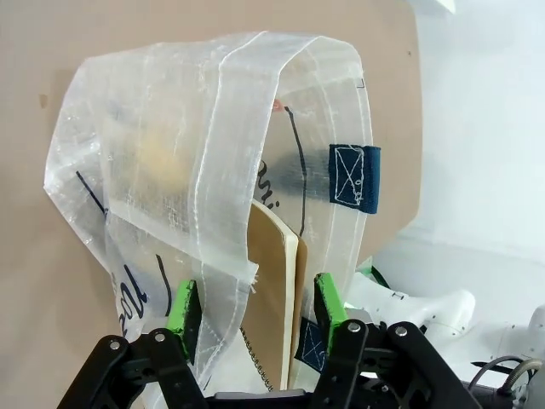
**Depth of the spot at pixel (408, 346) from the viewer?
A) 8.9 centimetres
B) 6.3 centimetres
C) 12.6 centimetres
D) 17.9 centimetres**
A

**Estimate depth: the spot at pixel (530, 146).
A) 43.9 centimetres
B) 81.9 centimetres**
B

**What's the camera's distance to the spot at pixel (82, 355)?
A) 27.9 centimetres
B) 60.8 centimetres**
A

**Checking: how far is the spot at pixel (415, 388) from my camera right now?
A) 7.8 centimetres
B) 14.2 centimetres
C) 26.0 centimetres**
A

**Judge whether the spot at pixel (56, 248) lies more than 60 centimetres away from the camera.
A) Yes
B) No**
B

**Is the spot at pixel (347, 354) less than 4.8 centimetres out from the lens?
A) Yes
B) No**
B

